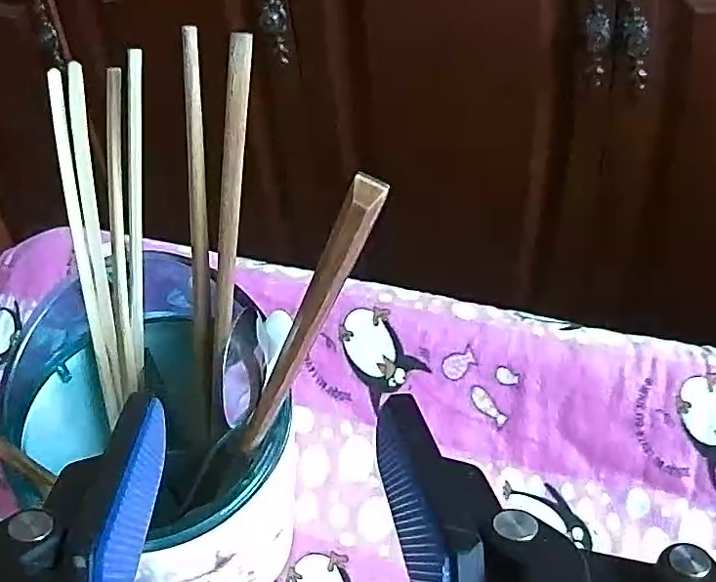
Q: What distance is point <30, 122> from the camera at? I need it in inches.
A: 37.8 inches
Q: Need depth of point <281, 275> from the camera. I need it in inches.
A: 14.5 inches
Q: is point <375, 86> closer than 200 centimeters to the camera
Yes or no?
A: yes
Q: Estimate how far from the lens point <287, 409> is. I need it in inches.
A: 8.6 inches
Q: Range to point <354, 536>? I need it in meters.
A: 0.294 meters
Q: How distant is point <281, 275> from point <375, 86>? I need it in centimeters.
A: 45.5 centimeters
